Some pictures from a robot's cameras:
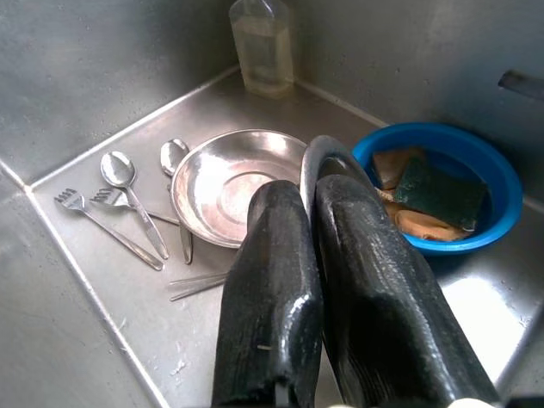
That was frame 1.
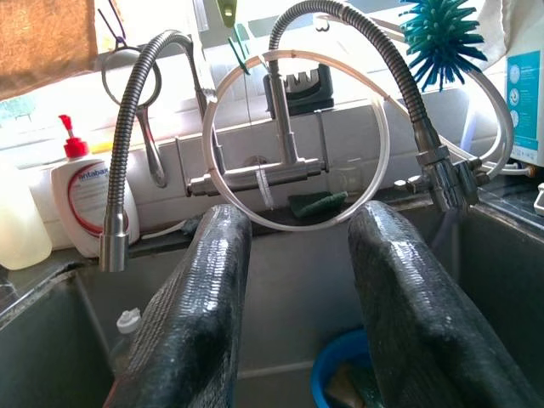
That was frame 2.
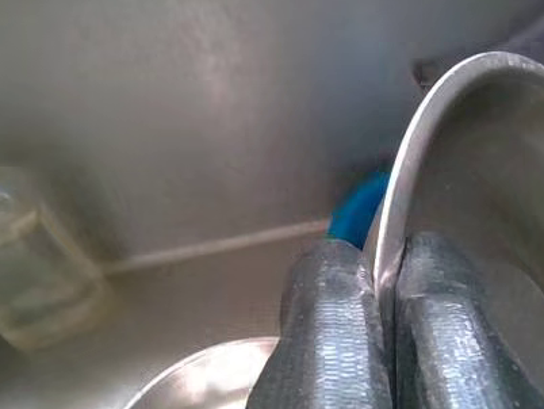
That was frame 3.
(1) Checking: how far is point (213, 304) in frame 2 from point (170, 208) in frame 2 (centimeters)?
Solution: 44.9 cm.
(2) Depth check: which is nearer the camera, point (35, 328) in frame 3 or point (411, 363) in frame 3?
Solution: Point (411, 363) in frame 3.
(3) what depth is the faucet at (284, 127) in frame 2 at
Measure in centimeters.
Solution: 42.1 cm.
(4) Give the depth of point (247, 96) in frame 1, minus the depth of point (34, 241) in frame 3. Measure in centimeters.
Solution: 16.0 cm.
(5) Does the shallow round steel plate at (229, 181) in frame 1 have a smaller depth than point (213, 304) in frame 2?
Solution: No.
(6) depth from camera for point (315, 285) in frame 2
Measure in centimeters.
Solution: 45.4 cm.
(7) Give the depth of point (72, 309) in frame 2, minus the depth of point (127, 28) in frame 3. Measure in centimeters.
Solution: 11.4 cm.
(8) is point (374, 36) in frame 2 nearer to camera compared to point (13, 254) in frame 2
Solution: Yes.
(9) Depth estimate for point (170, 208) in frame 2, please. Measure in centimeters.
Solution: 48.7 cm.
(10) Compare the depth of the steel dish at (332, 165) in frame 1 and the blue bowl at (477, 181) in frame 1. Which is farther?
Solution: The blue bowl.
